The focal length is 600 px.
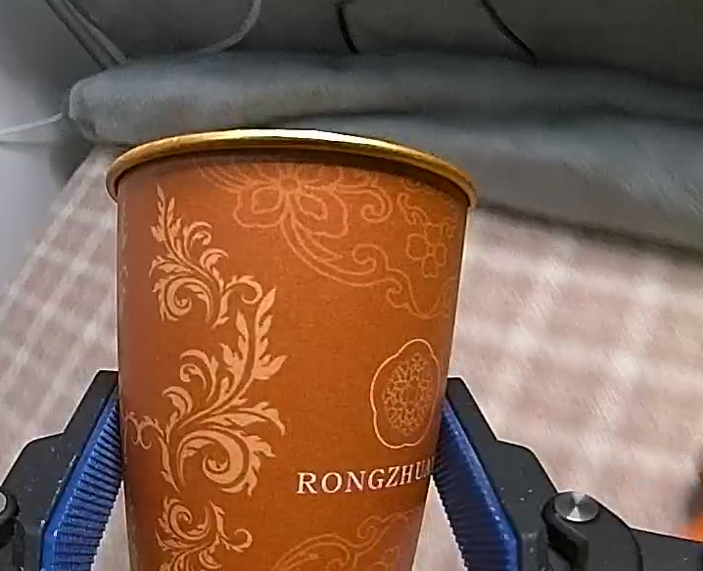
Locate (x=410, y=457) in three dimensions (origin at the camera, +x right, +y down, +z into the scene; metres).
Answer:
(0.009, 0.025, 0.086)

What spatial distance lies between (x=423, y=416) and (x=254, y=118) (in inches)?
11.14

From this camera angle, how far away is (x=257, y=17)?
327 millimetres

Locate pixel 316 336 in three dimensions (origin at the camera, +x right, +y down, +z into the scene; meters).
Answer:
(-0.004, 0.006, 0.074)

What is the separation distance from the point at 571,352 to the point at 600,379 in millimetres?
19

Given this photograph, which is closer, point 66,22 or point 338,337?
point 338,337

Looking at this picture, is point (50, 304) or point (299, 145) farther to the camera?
point (50, 304)

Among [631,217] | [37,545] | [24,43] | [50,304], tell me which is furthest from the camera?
[24,43]

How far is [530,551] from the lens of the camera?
0.07m

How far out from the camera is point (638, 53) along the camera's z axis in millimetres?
232

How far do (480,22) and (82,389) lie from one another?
11.54 inches

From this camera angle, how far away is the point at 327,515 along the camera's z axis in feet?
0.25

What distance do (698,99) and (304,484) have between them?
0.25 meters

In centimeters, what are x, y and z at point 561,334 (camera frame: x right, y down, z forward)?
(9.3, 2.3, 25.7)

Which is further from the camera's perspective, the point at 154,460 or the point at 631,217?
the point at 631,217

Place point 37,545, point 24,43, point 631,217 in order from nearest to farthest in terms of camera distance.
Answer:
point 37,545, point 631,217, point 24,43

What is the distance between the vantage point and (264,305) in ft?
0.24

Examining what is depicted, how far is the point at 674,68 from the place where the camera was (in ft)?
0.75

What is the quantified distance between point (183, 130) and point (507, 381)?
25.0cm

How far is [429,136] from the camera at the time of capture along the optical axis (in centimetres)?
29.0

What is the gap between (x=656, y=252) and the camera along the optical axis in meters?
0.26

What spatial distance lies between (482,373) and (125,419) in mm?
198

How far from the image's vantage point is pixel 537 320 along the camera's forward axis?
0.26 metres
